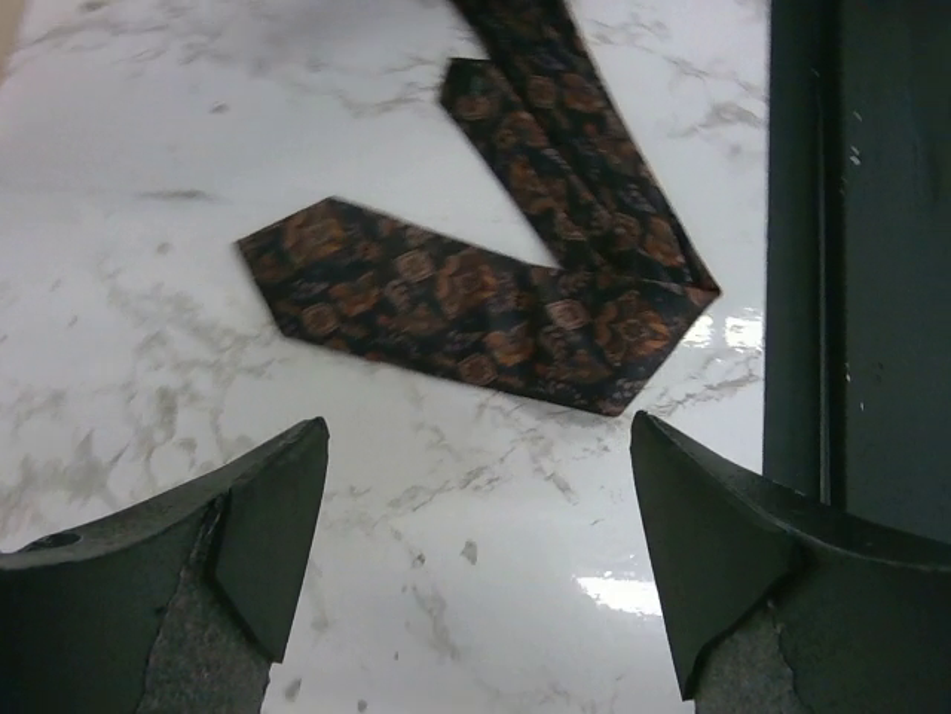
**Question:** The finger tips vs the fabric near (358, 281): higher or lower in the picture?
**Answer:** Lower

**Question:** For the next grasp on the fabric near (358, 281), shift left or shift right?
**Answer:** Left

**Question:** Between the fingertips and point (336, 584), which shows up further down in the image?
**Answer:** Point (336, 584)

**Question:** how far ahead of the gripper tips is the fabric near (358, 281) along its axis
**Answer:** 14.0cm

